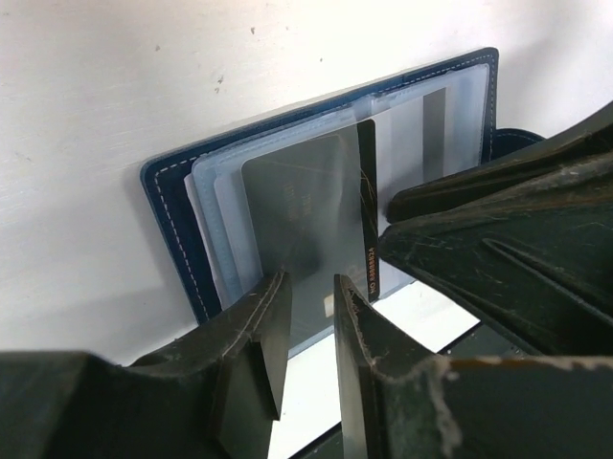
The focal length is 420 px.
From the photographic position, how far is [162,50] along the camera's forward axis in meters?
0.112

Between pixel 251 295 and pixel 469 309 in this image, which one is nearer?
pixel 251 295

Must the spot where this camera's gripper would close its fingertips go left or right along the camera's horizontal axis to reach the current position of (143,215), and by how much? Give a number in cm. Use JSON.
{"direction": "left", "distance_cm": 5.0}

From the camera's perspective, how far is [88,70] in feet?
0.345

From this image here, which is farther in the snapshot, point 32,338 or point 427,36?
point 427,36

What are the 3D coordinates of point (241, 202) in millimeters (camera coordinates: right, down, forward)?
(-22, -9, 141)

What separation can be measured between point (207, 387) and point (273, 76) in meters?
0.104

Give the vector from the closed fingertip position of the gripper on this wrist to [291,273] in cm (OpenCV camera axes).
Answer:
(-0.7, -0.1, 1.5)

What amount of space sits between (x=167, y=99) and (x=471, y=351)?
0.270m

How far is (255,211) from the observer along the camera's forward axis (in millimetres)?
145

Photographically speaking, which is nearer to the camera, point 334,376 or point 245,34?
point 245,34

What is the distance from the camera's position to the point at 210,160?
130 millimetres

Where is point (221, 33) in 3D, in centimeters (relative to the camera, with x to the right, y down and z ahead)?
(-2.4, -5.5, 11.9)

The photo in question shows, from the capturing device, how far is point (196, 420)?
0.053m

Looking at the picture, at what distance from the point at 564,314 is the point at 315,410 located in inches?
5.46

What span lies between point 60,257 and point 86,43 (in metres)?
0.058

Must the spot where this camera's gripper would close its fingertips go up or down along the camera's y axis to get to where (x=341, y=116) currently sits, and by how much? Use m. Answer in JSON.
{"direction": "up", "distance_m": 0.059}

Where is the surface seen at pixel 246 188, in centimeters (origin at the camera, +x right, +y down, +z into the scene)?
(-2.0, -1.4, 14.0)

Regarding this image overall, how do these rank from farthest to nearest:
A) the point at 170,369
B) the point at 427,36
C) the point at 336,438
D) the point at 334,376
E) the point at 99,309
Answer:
the point at 336,438 → the point at 334,376 → the point at 427,36 → the point at 99,309 → the point at 170,369

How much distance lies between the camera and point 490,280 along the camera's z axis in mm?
135

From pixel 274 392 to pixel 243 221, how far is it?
0.058 metres

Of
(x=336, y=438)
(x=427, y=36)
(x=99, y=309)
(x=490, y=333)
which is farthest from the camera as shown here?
(x=490, y=333)

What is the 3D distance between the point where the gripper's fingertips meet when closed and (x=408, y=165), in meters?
0.068

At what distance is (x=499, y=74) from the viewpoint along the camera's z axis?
19.2 centimetres

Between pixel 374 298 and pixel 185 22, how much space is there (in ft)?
0.466

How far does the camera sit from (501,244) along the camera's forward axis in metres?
0.129

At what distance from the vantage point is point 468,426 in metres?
0.029
